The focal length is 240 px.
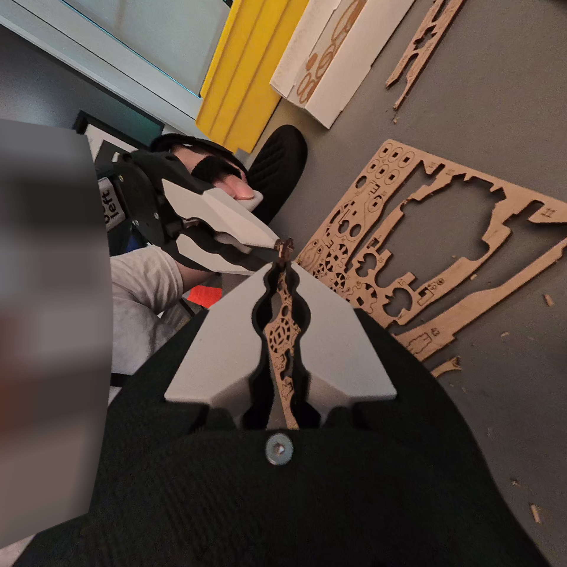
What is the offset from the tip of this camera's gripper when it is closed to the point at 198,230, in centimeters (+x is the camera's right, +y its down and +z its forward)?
(-7.0, -3.1, 4.5)

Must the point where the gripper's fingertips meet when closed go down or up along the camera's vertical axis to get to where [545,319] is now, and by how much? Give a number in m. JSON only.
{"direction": "down", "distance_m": 0.026}

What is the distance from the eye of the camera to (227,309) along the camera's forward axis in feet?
0.314

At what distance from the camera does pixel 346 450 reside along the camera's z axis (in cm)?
5.0

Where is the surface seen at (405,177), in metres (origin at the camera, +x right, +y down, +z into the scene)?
(0.075, -0.065, 0.145)

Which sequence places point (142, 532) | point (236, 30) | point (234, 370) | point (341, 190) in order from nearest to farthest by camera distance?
1. point (142, 532)
2. point (234, 370)
3. point (341, 190)
4. point (236, 30)

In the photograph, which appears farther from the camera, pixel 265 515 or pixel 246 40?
pixel 246 40

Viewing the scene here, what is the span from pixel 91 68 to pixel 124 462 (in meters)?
3.056

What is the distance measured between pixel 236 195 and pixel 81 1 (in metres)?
3.020

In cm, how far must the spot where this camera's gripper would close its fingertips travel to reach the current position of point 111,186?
16.6

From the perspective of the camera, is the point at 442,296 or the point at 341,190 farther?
the point at 341,190

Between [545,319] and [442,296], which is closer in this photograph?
[545,319]

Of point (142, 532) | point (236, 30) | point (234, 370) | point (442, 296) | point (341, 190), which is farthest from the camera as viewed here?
point (236, 30)

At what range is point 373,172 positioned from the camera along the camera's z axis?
0.170m

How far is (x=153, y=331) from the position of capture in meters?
0.376

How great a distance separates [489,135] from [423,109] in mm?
55

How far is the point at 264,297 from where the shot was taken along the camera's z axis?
0.338 feet

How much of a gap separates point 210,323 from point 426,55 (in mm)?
220

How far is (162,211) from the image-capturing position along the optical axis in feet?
0.636

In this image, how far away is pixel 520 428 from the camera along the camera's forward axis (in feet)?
0.270

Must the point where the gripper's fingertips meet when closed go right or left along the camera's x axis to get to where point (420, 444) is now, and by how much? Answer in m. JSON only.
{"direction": "right", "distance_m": 0.033}

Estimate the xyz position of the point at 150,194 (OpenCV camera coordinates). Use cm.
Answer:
(-10.3, -6.9, 18.4)

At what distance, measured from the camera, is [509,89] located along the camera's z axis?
0.116 meters

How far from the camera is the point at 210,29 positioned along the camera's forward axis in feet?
6.573

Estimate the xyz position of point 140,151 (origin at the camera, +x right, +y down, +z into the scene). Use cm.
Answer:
(-10.6, -9.8, 17.6)

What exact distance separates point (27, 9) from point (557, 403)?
3.267 metres

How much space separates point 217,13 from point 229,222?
2851mm
